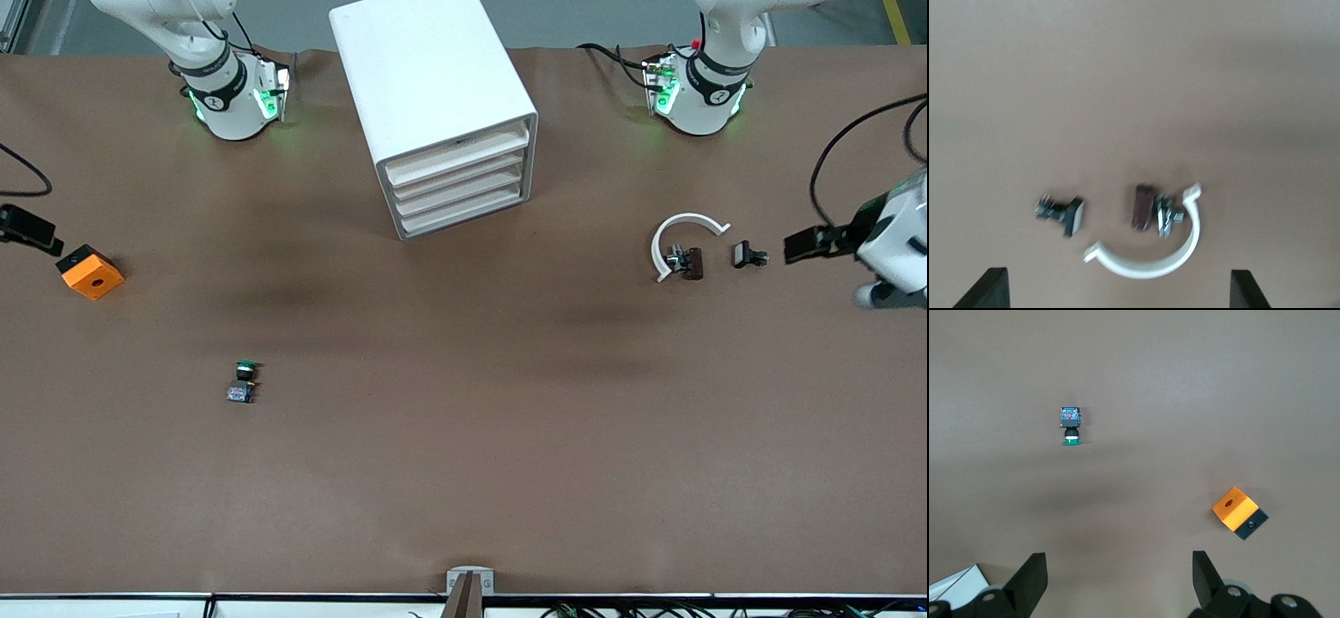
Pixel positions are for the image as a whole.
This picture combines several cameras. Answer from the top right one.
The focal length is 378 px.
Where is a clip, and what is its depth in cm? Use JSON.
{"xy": [1062, 213], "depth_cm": 53.2}
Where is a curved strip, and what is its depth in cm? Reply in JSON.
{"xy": [1163, 267], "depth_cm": 56.7}
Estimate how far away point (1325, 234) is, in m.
0.559
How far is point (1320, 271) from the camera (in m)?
0.582
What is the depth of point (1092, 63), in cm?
47.6
